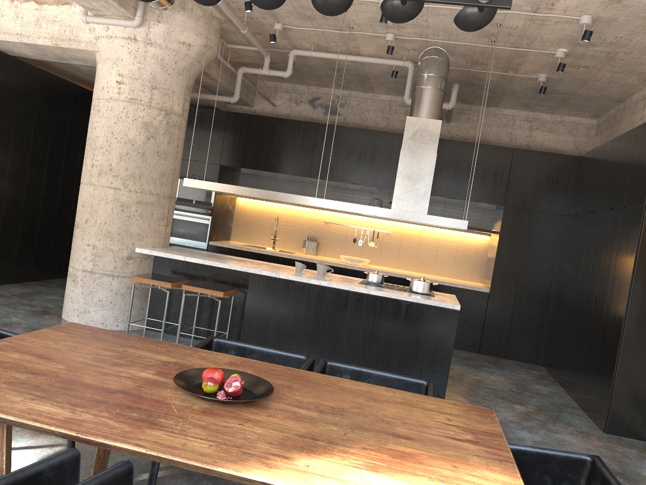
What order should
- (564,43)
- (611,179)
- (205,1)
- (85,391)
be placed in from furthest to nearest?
(611,179), (564,43), (205,1), (85,391)

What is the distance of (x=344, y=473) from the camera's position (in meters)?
1.84

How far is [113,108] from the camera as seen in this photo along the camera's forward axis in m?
6.09

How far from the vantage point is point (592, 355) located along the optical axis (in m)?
5.94

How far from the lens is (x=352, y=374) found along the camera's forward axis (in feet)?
11.0

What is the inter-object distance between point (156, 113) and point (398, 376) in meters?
4.29

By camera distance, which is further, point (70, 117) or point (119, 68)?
point (70, 117)

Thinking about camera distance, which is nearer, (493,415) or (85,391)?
(85,391)

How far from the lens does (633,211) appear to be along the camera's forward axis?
5.44 meters

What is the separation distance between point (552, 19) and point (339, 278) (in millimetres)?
3372

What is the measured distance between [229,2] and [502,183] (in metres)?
4.45

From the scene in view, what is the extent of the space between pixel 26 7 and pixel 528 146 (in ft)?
23.8

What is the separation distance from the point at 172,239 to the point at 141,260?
270 centimetres

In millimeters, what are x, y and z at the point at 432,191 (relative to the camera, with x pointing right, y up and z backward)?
(1612, 757, -8240)

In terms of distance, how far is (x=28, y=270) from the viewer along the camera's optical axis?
26.7 feet

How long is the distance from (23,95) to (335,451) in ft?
24.0

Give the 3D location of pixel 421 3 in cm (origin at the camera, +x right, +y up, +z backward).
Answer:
(42, 102, -240)

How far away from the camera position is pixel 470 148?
8134mm

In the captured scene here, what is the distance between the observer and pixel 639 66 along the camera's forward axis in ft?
20.3

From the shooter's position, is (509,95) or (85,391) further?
(509,95)

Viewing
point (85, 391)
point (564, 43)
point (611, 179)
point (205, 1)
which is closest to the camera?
point (85, 391)

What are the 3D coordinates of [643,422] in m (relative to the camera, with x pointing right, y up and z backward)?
(2.99, -1.68, -5.22)

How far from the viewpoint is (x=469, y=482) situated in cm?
193
